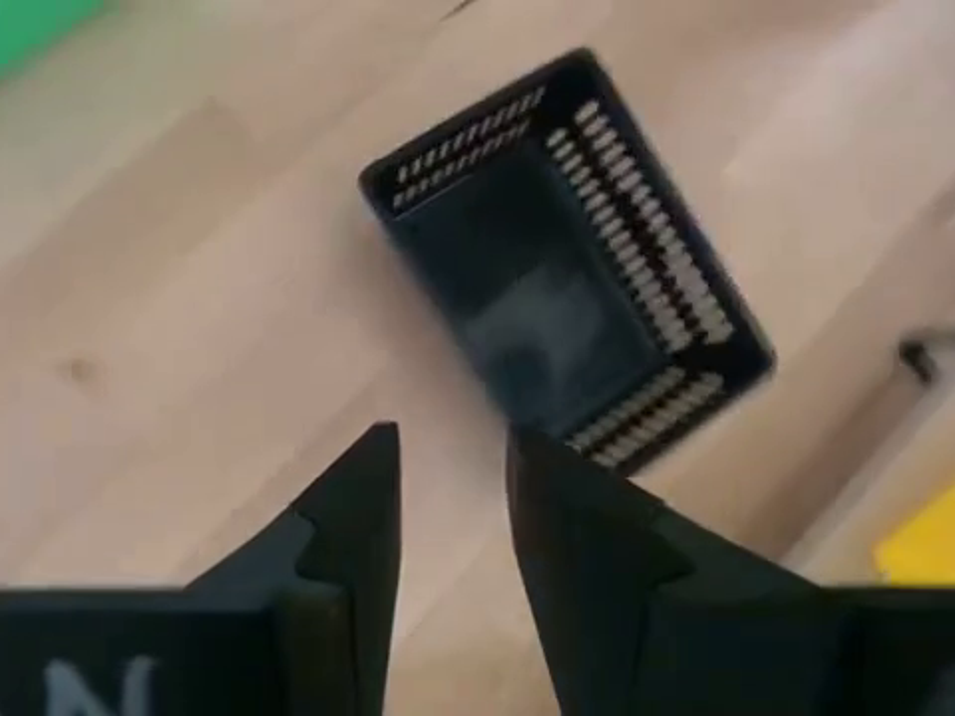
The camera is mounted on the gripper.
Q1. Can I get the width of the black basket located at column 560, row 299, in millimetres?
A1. About 114 mm

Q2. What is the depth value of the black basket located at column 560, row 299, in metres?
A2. About 0.311 m

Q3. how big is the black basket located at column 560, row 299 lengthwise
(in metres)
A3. About 0.168 m

